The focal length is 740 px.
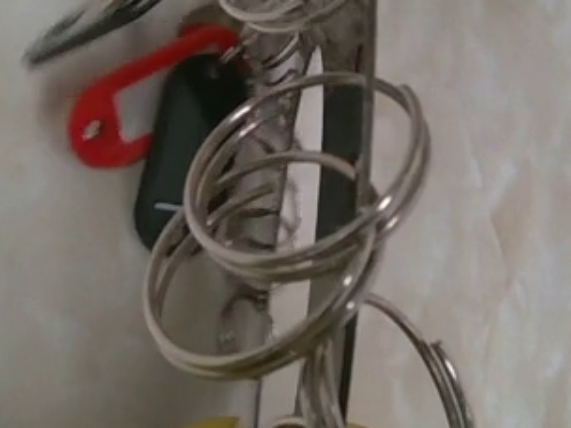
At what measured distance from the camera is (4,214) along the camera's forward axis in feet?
0.492

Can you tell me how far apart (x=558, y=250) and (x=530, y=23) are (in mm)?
97

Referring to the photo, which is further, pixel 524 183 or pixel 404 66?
pixel 524 183

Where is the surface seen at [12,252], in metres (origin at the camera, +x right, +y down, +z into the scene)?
(-0.056, 0.008, 0.151)

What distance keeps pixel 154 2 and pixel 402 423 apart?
154 mm

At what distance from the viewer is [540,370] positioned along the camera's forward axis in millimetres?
306

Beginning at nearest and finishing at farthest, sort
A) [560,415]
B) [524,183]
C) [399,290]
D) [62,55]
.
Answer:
[62,55] < [399,290] < [524,183] < [560,415]

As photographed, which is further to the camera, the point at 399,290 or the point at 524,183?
the point at 524,183

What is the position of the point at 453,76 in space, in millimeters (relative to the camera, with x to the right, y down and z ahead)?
(60, -49, 263)

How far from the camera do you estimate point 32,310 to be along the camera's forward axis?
155mm

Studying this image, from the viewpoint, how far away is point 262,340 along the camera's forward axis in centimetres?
18.6

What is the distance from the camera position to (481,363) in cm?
27.5

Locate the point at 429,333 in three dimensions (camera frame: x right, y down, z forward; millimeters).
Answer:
(49, 40, 253)

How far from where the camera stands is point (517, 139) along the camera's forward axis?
294 mm

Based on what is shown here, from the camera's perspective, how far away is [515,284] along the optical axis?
0.961 feet

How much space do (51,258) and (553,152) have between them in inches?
9.07

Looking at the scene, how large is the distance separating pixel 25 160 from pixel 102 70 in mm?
28

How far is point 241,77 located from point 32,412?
88 mm

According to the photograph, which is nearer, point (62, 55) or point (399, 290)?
point (62, 55)

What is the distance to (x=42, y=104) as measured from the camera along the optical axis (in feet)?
0.509

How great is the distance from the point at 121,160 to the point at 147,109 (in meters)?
0.014

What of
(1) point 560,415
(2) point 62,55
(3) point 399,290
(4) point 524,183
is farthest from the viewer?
(1) point 560,415

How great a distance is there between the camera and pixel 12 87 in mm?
151
